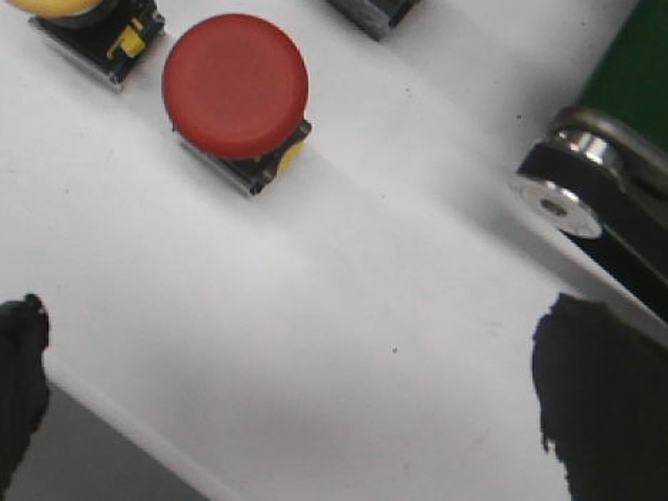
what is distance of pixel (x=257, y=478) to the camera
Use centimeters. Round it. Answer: 24 cm
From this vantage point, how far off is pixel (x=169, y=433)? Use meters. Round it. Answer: 0.24 m
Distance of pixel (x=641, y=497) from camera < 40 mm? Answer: no
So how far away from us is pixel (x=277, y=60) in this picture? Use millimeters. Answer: 177 mm
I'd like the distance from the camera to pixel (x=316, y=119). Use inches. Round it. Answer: 10 in
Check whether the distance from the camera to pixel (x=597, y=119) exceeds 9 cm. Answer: yes
